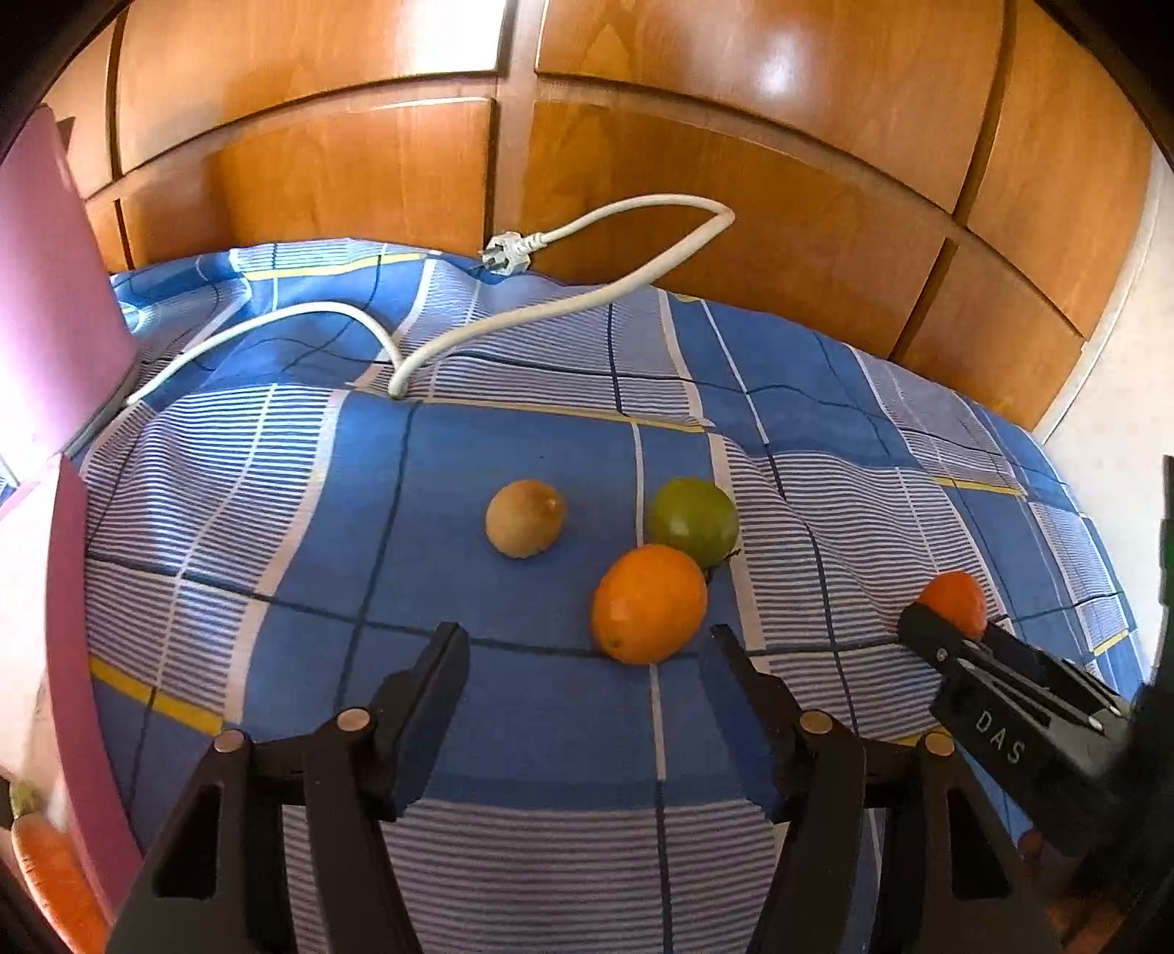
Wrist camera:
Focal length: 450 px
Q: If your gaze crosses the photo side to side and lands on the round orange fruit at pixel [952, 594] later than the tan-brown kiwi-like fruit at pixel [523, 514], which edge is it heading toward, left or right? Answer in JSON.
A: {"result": "right"}
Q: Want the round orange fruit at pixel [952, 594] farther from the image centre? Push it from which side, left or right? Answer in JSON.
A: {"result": "left"}
